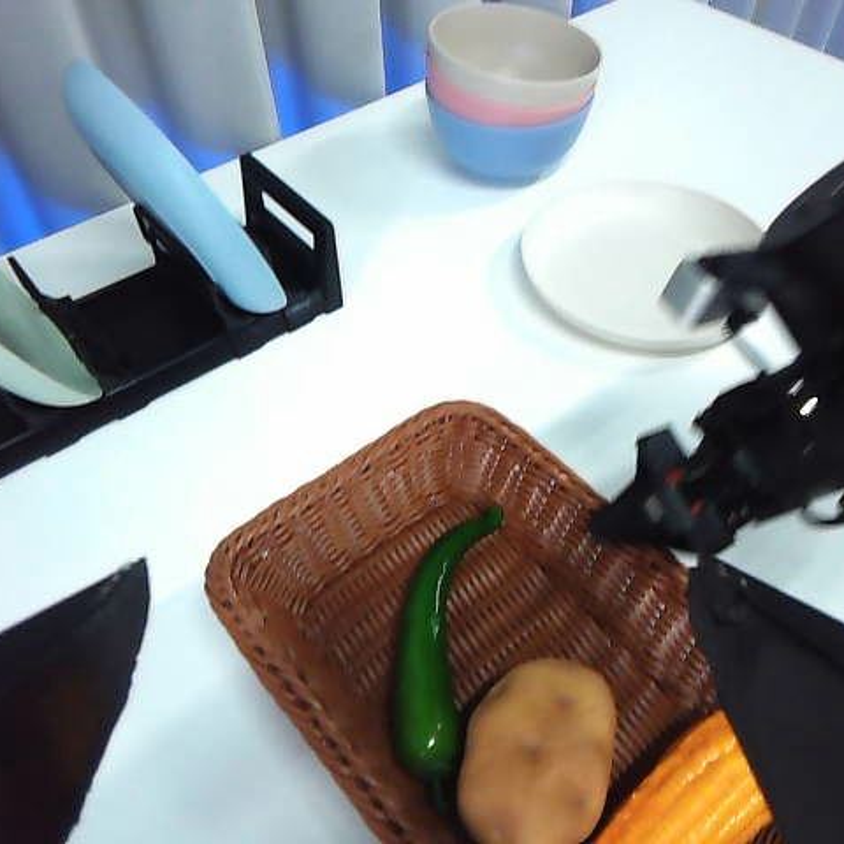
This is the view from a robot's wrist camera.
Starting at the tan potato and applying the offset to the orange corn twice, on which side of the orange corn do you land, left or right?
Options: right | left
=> right
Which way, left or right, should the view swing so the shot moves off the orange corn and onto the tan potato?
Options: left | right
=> left
